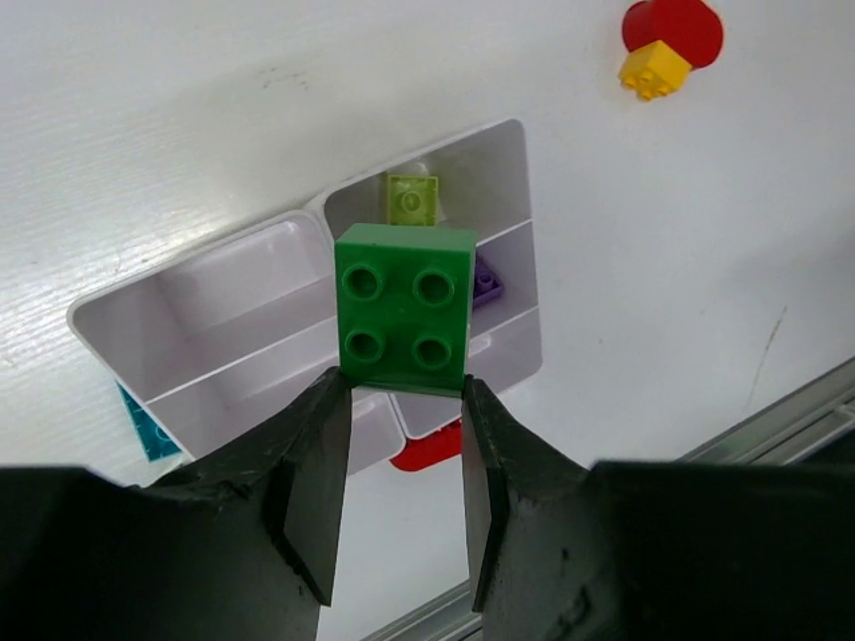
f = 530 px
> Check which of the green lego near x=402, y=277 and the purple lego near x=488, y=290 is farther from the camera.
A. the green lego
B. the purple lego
B.
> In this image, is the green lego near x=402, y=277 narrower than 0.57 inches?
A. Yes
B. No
B.
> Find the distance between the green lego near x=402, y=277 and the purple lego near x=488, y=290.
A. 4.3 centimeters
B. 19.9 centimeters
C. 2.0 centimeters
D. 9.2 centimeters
B.
